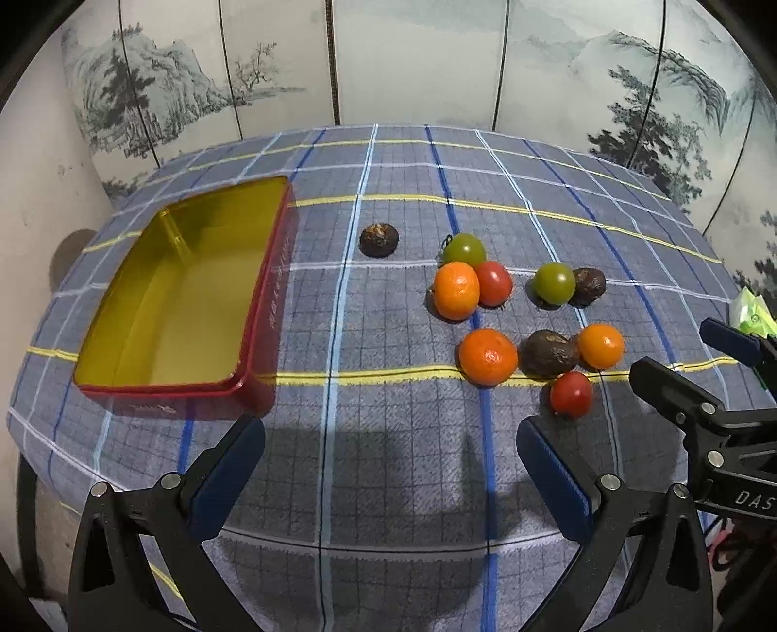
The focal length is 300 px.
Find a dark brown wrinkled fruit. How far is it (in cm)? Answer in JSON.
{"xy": [379, 240], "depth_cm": 25.0}
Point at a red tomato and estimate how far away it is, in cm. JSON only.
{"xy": [570, 391], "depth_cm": 15.9}
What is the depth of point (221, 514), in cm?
6.5
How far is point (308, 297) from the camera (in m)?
0.236
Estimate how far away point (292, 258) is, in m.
0.265
